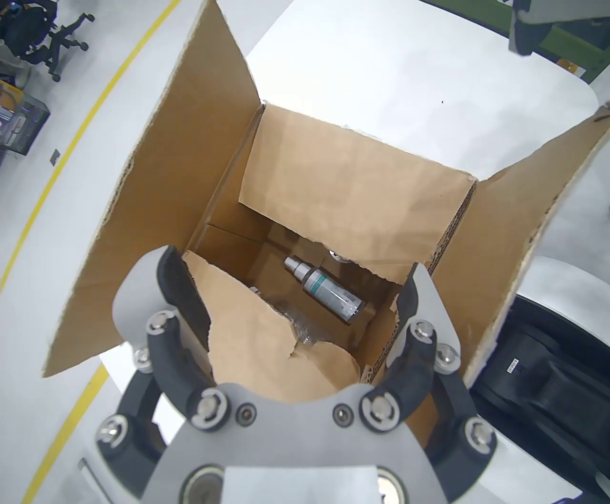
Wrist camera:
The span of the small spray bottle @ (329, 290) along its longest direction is 13.6 centimeters.
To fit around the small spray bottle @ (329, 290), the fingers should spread 3.9 centimeters.
